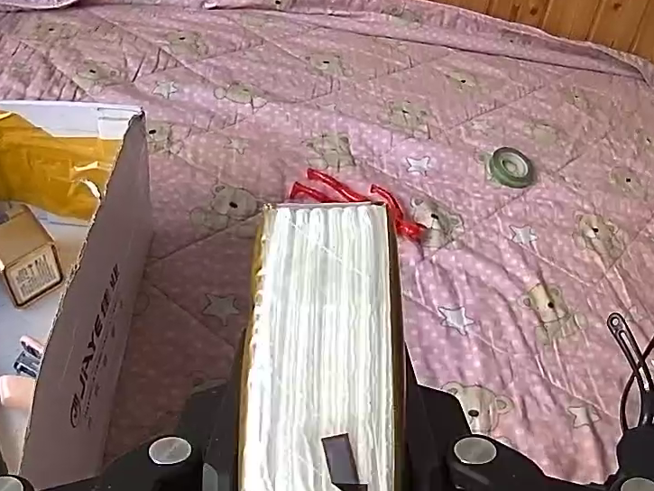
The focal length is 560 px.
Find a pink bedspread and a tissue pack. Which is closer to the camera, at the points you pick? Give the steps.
Pink bedspread: pixel (636, 221), depth ≈ 53.1 cm
Tissue pack: pixel (320, 356), depth ≈ 7.9 cm
Compare the depths: 7.9 < 53.1
Closer to the camera: tissue pack
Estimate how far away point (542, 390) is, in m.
0.372
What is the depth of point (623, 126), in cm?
67.7
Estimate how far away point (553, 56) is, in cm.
77.9
